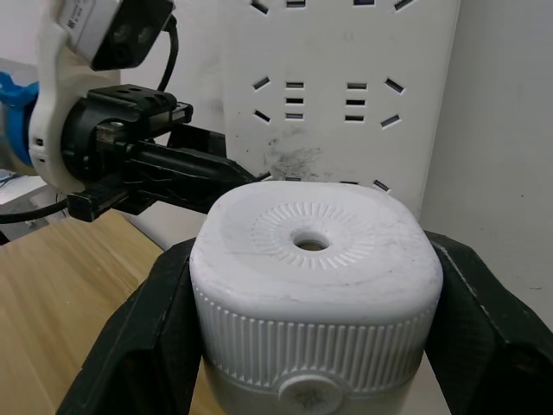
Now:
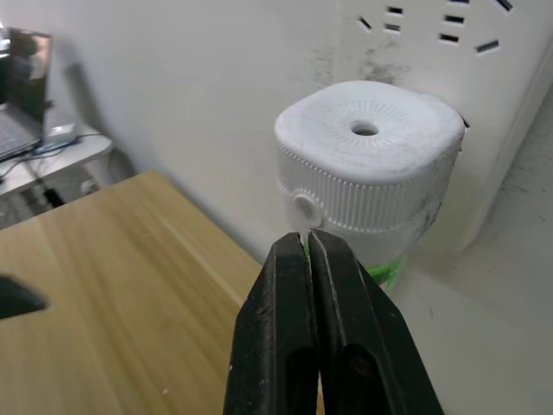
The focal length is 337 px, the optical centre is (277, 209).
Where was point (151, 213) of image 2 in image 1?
[103, 248]
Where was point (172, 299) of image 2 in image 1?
hidden
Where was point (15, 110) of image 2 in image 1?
out of view
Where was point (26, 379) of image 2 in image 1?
out of view
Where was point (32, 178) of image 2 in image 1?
out of view
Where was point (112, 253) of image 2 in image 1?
[63, 291]
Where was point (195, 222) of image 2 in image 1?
[148, 254]
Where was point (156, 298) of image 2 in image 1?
hidden
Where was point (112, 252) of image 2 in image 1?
[63, 289]
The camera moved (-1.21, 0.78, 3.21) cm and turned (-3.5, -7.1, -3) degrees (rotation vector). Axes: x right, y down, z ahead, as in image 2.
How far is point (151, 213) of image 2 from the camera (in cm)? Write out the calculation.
Same point in image 1: (103, 248)
Lens distortion: small
Corrected for the turn = (103, 248) rotated by (3.5, 7.1, 3) degrees = (152, 218)
Parallax in y = 218 − 213 = 5 px, too small to triangulate
Depth ≈ 51.4 cm
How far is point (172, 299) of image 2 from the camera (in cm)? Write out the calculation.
Same point in image 1: hidden, so can't triangulate
Depth ≈ 38.6 cm
